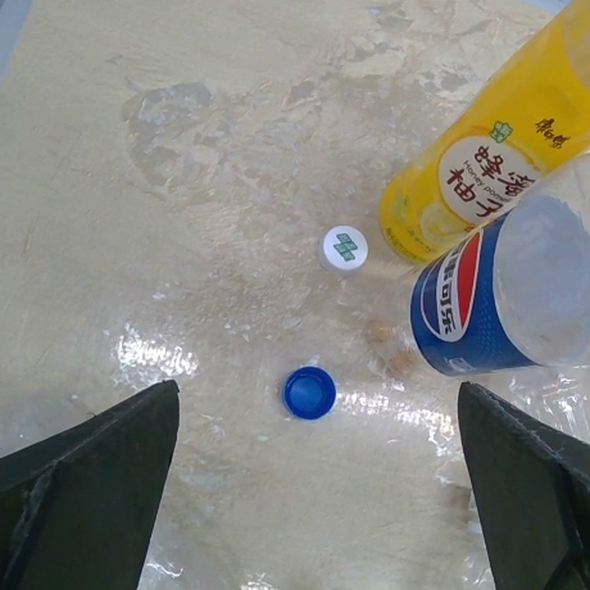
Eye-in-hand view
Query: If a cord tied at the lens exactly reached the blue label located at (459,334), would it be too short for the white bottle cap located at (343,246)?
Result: Yes.
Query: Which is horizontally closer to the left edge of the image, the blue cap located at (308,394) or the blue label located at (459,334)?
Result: The blue cap.
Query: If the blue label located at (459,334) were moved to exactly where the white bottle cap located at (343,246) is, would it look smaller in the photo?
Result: Yes.
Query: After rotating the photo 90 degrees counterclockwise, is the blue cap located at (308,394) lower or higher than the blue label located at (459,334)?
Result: Lower.
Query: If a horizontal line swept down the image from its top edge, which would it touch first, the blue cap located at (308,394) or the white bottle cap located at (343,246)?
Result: The white bottle cap.
